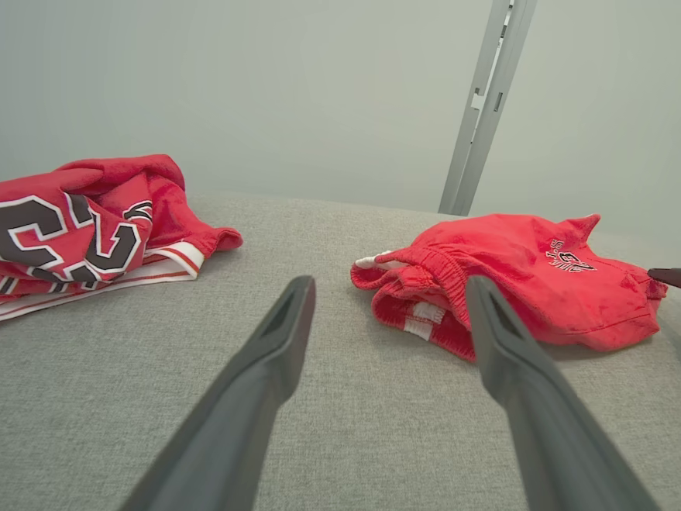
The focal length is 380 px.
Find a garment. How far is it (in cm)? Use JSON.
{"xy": [29, 243], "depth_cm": 22.7}
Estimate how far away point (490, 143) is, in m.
0.780
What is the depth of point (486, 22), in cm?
66.2
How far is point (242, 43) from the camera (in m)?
0.633
